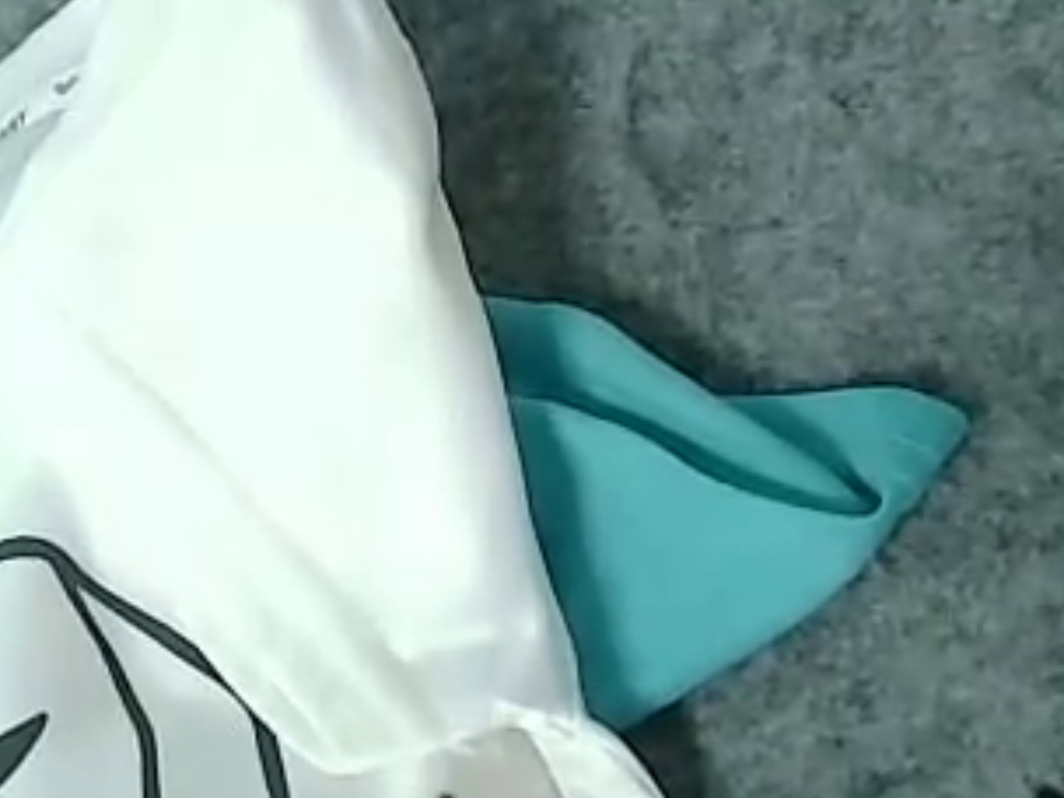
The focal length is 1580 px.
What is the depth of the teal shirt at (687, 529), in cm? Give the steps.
Real span ≈ 5.9 cm
Opposite edges: (640, 721), (721, 392)
Apparent span = √((721 - 640)² + (721 - 392)²) = 339 px
Depth = focal length · real span / apparent span = 1580 · 5.9 / 339 = 27.5 cm
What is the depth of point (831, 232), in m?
0.28
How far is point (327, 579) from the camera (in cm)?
25.9
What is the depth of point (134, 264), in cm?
26.7
